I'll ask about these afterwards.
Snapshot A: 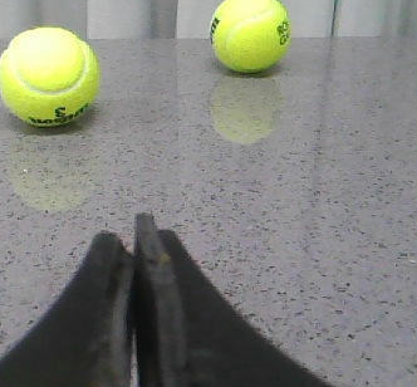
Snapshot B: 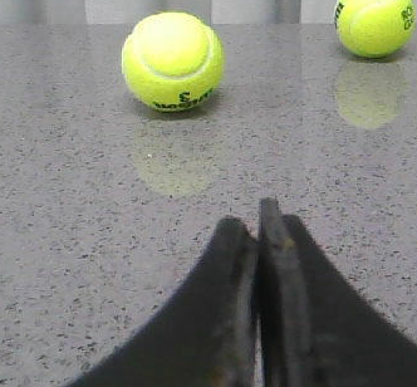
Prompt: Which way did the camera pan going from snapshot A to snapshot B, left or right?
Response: left

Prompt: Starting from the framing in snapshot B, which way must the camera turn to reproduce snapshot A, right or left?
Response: right

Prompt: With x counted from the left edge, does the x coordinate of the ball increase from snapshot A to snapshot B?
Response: yes

